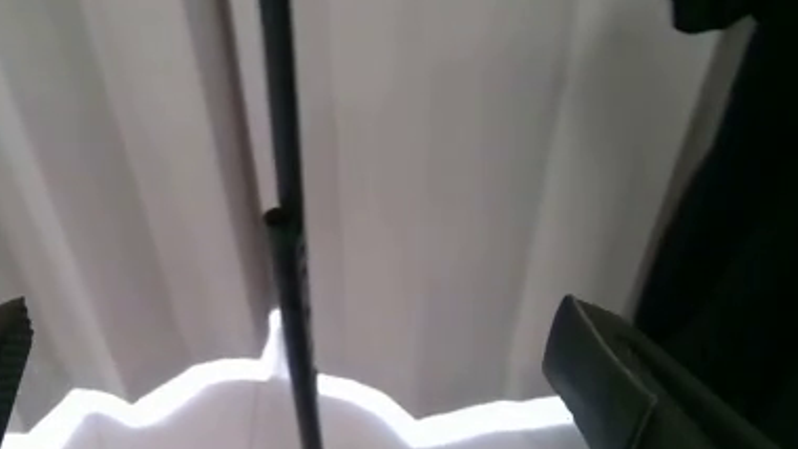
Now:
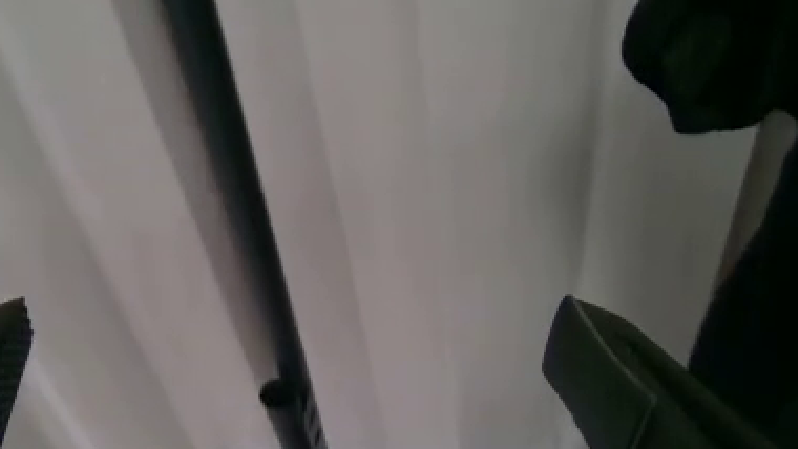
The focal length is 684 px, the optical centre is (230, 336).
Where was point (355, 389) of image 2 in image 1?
[332, 302]
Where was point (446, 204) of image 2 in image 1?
[435, 124]
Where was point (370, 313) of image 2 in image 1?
[355, 226]
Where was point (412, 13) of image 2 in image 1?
out of view
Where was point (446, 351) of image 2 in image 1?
[418, 269]
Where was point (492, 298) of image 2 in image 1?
[465, 221]
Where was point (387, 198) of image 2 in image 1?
[384, 112]
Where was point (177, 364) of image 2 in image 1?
[172, 259]
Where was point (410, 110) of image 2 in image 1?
[415, 29]
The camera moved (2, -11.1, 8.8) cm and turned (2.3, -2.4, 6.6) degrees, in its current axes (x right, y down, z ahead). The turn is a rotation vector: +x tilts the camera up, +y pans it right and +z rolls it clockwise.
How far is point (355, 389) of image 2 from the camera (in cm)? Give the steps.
Same point in image 1: (332, 302)
Lens distortion: small
Without the rotation = (332, 302) rotated by (-2.3, 2.4, -6.6) degrees = (358, 316)
Parallax in y = 316 - 389 = -73 px
Pixels from centre = 316 - 336 = -20 px
Depth = (focal length * move down - pixels from centre * move ahead) / parallax = (684 * (-11.1) - (-20) * 8.8) / (-73) = (-7592.4 - (-176)) / (-73) = -7416.4 / (-73) = 101.6 cm
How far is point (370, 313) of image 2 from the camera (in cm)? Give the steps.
Same point in image 1: (355, 226)
Lens distortion: small
Without the rotation = (355, 226) rotated by (-2.3, 2.4, -6.6) degrees = (372, 238)
Parallax in y = 238 - 313 = -75 px
Pixels from centre = 238 - 336 = -98 px
Depth = (focal length * move down - pixels from centre * move ahead) / parallax = (684 * (-11.1) - (-98) * 8.8) / (-75) = (-7592.4 - (-862.4)) / (-75) = -6730 / (-75) = 89.7 cm
